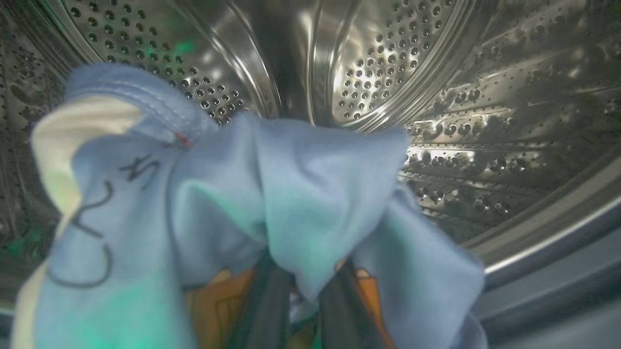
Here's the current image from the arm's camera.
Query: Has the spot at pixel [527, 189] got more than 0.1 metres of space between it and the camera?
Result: yep
